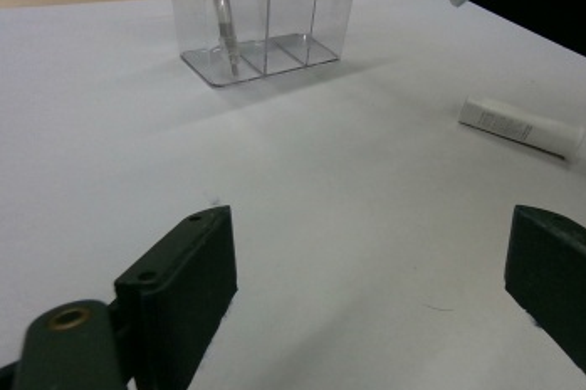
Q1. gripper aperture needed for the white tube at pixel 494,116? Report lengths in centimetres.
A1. 2.2 centimeters

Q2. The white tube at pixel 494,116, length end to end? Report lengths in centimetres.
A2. 9.1 centimeters

